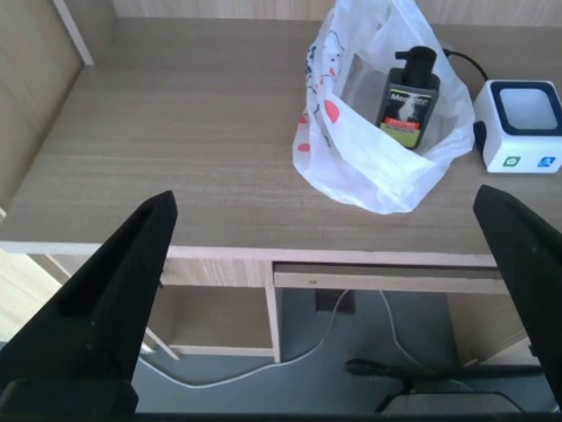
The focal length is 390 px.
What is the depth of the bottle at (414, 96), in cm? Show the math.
Physical span ≈ 6.2 cm
Endpoints: (386, 86), (435, 104)
Span in pixels = √((435 − 386)² + (104 − 86)²) = 52 px
Distance = focal length × physical span / span in pixels = 390 × 6.2 / 52 = 46.5 cm
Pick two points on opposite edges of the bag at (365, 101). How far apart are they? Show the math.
Physical span ≈ 20.3 cm
Endpoints: (305, 92), (474, 119)
Span in pixels = √((474 − 305)² + (119 − 92)²) = 171 px
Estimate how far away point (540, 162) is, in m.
0.48
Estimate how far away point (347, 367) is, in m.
1.02
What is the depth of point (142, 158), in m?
0.50
